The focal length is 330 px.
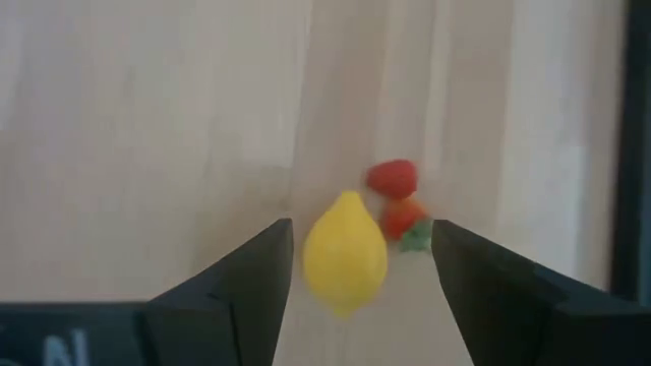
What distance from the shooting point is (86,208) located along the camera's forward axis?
6.30 inches

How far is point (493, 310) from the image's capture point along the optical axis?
6.9cm

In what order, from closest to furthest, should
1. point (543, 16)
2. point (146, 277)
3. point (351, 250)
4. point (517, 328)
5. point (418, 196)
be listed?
point (517, 328) → point (351, 250) → point (146, 277) → point (418, 196) → point (543, 16)

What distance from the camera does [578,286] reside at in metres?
0.063

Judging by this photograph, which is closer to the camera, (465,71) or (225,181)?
(225,181)

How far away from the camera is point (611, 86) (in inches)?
9.50

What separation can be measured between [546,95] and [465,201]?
0.321ft

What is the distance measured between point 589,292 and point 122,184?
0.601 ft

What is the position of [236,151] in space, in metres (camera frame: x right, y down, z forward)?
(-0.048, -0.017, 0.177)

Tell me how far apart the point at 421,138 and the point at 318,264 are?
10.5 cm

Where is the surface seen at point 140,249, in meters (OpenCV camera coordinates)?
(-0.093, 0.033, 0.165)

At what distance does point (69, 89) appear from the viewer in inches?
6.28

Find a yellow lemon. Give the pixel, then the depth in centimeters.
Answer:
(346, 253), 14.3 centimeters

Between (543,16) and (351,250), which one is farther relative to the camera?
(543,16)

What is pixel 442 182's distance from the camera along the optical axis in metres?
0.206

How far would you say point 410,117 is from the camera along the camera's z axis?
0.201 m

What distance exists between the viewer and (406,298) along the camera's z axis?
0.199 m
